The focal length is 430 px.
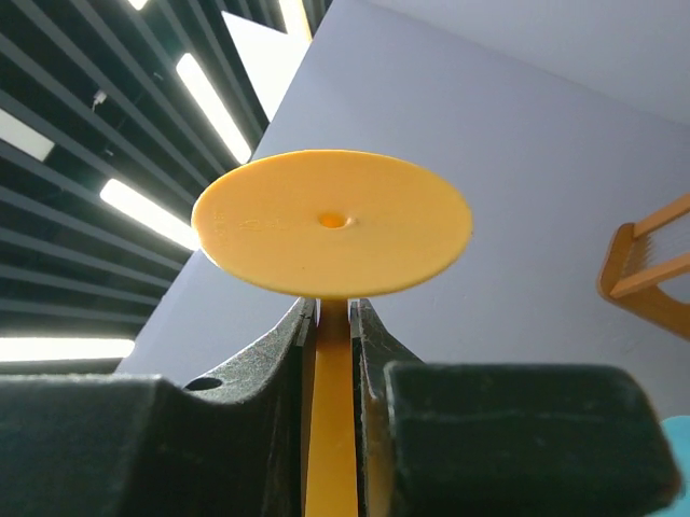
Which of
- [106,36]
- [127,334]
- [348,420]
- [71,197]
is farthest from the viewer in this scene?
[127,334]

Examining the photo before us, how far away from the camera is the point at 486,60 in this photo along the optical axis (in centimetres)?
75.3

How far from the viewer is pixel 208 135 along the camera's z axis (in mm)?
2657

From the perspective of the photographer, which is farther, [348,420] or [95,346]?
[95,346]

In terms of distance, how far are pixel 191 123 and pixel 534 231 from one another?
226.1 centimetres

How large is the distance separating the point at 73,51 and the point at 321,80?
4.552ft

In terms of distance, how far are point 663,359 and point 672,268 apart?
356 millimetres

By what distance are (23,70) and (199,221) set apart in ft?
6.17

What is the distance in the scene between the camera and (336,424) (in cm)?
10.5

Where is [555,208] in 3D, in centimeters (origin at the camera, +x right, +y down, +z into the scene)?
(34.0, -7.9, 70.8)

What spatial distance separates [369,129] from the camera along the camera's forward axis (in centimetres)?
75.6

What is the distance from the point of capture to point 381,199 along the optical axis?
4.65 inches

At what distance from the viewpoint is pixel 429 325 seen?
703 millimetres

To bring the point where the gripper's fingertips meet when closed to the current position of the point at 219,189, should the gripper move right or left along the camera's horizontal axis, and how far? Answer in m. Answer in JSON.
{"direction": "left", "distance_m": 0.034}

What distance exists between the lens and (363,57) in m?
0.78

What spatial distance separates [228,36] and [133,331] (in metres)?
2.03

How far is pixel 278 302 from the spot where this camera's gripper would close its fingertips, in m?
0.64

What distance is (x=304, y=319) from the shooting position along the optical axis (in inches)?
4.66

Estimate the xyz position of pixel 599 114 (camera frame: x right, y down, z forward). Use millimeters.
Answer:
(425, -243, 723)

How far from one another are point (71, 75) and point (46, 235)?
742 millimetres

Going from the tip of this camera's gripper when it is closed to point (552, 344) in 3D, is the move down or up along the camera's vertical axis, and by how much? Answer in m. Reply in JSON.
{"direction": "down", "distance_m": 0.126}

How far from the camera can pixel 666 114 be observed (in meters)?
0.70

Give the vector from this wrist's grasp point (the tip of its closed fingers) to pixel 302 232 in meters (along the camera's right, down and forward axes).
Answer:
(-0.010, -0.023, -0.043)

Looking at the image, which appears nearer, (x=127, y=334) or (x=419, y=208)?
(x=419, y=208)

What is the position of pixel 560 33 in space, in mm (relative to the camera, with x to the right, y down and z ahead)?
(324, -347, 657)

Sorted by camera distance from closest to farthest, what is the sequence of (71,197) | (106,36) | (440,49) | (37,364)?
(440,49), (106,36), (71,197), (37,364)
